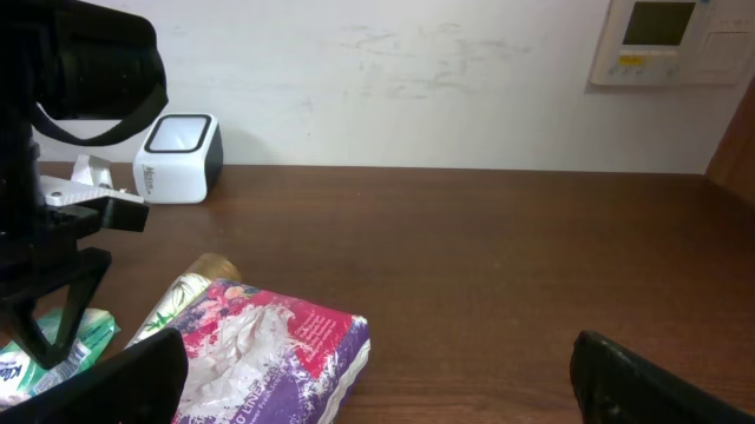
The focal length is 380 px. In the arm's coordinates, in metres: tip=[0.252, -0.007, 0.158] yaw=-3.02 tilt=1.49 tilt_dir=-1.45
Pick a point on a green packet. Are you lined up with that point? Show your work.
Green packet: pixel (27, 381)
Where the gripper would land if lowered straight down: below the picture
Gap right in the picture ≈ -0.221 m
Gap up in the picture ≈ 0.090 m
Picture right, in the arm's axes = (cos(yaw), sin(yaw)) = (cos(-3.02), sin(-3.02)) = (-0.993, -0.121)
Picture up, in the arm's axes = (-sin(yaw), cos(yaw)) = (0.121, -0.993)
Move = gap right * picture right + gap up * picture up = -0.221 * (-0.993, -0.121) + 0.090 * (0.121, -0.993) = (0.230, -0.063) m
Goal = tip + move = (0.252, -0.007) + (0.230, -0.063) = (0.482, -0.070) m
Distance to move = sqrt(0.230^2 + (-0.063)^2) = 0.238 m
Lined up (within 0.02 m)? 0.238 >= 0.02, so no
